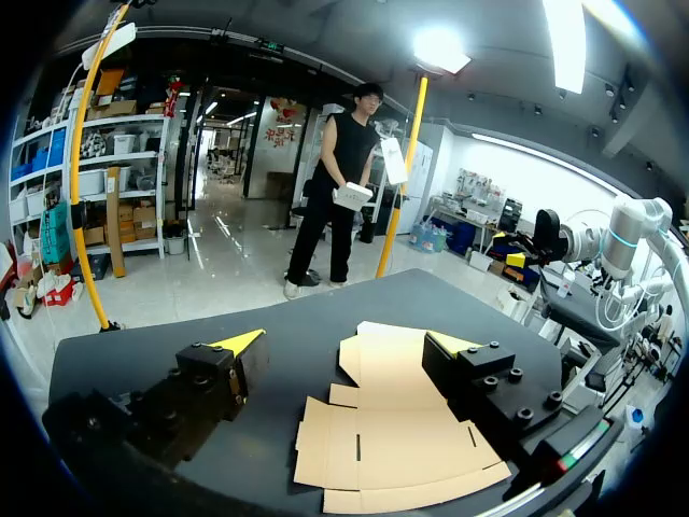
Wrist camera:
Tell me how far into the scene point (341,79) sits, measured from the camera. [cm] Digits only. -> 295.1
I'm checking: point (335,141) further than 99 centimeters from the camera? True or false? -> True
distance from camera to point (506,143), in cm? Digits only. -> 335.8
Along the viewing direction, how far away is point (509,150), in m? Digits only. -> 3.515
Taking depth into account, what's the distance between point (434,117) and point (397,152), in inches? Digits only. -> 165.6
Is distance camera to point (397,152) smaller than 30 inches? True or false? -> False
